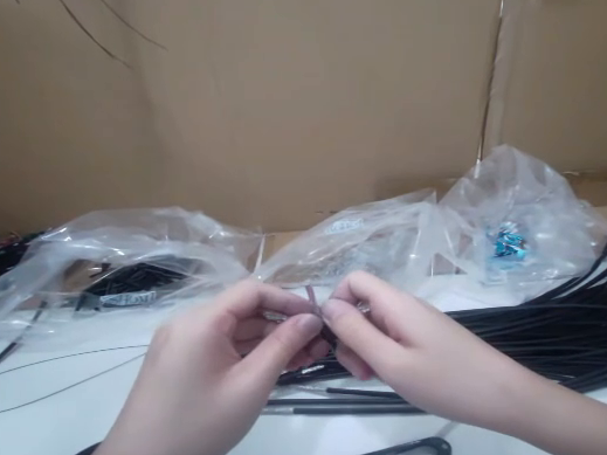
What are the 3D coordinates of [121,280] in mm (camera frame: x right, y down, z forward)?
(-238, 94, 518)

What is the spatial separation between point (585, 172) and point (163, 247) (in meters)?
0.637

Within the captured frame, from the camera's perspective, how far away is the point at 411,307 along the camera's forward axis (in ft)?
0.564

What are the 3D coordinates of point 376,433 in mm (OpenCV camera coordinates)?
(57, 211, 286)

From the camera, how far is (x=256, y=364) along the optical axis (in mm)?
167

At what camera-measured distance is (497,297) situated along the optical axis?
0.411 metres

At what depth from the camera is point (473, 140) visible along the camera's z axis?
52.6 centimetres

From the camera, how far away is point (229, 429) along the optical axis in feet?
0.502

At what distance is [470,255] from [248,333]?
0.335 metres

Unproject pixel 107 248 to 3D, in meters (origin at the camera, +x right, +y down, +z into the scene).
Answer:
(-0.195, 0.027, 0.393)

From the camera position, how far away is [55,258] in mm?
377

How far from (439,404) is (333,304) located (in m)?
0.073

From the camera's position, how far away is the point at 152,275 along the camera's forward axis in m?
0.522

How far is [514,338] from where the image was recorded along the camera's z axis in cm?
33.6

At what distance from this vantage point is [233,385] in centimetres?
15.7
